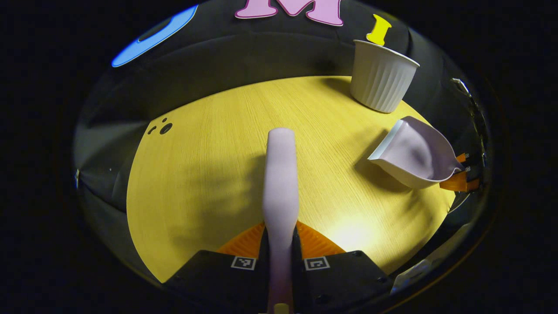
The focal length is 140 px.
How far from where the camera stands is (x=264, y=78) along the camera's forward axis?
0.388 m

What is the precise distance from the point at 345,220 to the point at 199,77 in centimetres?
53.0

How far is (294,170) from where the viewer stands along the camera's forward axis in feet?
0.448

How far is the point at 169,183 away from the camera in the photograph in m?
0.222

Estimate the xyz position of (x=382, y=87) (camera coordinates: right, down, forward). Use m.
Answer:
(0.260, -0.205, 0.228)

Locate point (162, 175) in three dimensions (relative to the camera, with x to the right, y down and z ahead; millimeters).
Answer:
(-263, 38, 233)

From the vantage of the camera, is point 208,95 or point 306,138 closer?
point 306,138

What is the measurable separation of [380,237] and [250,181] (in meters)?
0.251

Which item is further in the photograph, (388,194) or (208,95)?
(208,95)

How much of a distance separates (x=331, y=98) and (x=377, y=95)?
0.450 feet

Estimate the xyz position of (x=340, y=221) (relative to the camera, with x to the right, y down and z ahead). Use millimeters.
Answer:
(93, 106, 178)

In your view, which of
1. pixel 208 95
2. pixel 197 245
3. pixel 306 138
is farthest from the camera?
pixel 208 95

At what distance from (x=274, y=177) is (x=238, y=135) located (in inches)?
7.44

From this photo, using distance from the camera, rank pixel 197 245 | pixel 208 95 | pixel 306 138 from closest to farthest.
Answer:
pixel 197 245
pixel 306 138
pixel 208 95

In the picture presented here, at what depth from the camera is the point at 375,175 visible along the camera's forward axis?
0.215 m

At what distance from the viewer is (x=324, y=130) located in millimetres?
281

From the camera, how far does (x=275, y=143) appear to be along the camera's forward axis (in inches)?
5.95

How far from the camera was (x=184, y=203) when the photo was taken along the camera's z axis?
200mm

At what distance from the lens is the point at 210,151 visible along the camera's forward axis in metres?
0.262

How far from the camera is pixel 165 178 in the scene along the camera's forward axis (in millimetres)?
228

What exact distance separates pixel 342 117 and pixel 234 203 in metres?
0.317

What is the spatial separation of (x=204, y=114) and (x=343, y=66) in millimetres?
533

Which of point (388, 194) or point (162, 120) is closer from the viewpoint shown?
point (388, 194)
